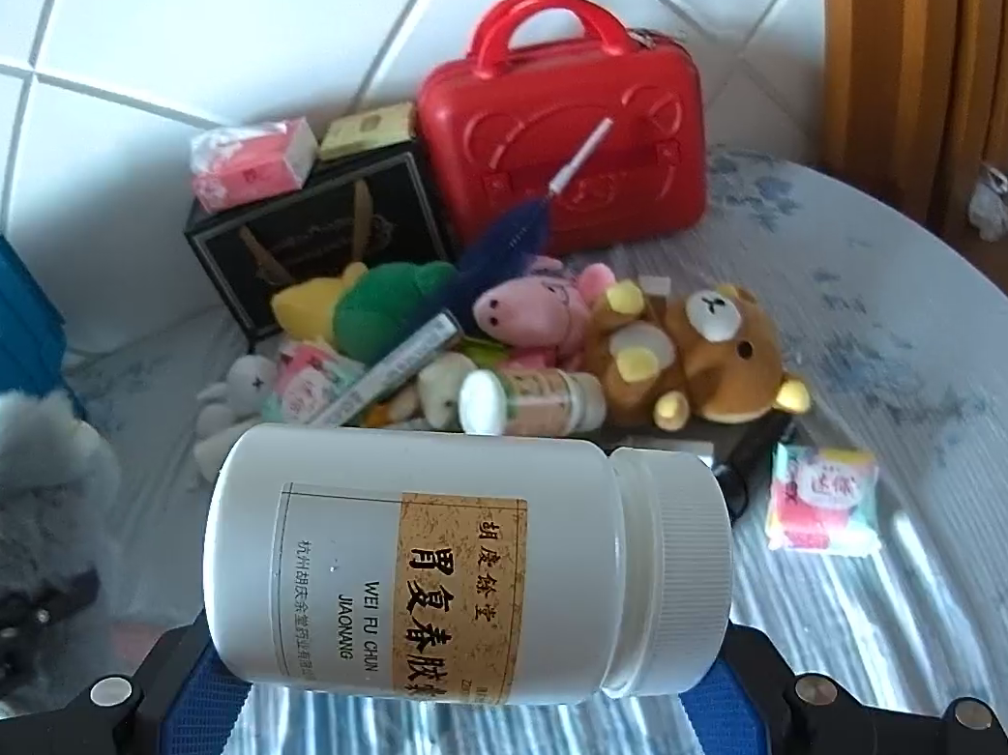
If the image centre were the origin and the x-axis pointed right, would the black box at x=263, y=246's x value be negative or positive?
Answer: Negative.
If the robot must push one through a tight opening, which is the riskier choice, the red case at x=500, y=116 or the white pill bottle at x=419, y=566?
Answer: The red case.
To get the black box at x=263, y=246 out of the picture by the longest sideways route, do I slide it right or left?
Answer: Right.
